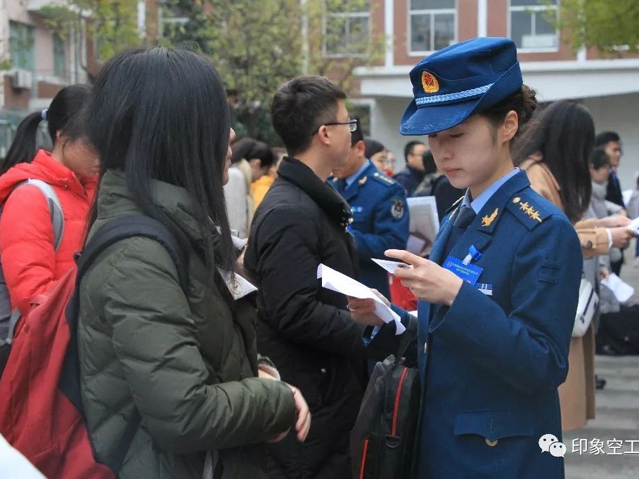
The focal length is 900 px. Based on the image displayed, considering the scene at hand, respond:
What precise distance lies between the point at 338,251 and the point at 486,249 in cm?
136

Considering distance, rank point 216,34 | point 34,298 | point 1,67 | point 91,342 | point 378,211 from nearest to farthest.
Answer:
point 91,342 < point 34,298 < point 378,211 < point 1,67 < point 216,34

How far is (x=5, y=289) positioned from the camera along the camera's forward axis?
3624 millimetres

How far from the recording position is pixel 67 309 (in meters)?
2.10

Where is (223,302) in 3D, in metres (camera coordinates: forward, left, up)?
(2.18, 0.23, -0.15)

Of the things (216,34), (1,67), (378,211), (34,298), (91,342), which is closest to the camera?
(91,342)

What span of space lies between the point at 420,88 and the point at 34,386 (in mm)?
1287

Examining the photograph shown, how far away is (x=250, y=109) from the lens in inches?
806

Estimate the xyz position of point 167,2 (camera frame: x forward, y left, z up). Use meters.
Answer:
(22.89, 3.87, 6.05)

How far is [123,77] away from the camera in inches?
83.4

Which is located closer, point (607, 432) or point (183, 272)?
point (183, 272)

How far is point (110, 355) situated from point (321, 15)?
20.8 metres

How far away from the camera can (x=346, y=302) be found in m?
3.75

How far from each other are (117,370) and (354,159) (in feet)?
13.4

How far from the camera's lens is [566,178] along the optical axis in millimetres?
4496

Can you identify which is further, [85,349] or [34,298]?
[34,298]

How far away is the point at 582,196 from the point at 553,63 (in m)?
25.1

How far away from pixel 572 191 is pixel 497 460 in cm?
249

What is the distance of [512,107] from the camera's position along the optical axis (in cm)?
243

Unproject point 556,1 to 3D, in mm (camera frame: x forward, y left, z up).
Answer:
(27053, -7156, 7209)

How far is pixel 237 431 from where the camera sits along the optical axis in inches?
80.8

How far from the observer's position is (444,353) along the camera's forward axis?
2.39m

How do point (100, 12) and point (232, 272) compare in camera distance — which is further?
point (100, 12)
